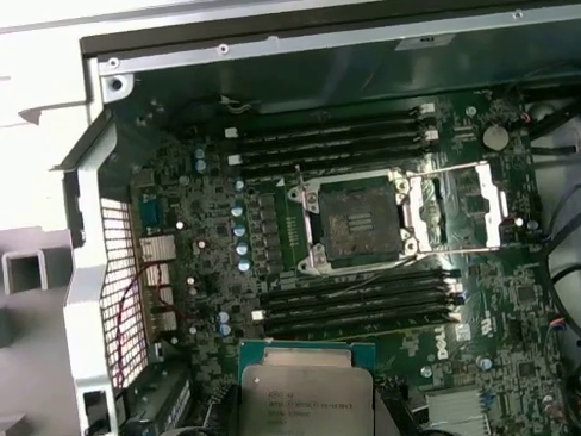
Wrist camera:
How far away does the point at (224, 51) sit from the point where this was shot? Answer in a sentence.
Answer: The range from the camera to the point at (224, 51) is 0.212m.
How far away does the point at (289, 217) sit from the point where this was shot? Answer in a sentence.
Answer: The range from the camera to the point at (289, 217) is 0.361m.
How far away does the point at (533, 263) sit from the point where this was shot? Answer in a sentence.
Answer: The range from the camera to the point at (533, 263) is 0.371m.
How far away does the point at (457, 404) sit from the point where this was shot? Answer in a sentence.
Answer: The range from the camera to the point at (457, 404) is 0.357m.
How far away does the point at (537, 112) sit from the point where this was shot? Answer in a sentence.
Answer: The range from the camera to the point at (537, 112) is 0.391m.
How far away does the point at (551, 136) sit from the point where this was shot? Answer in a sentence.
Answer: The range from the camera to the point at (551, 136) is 0.392m.
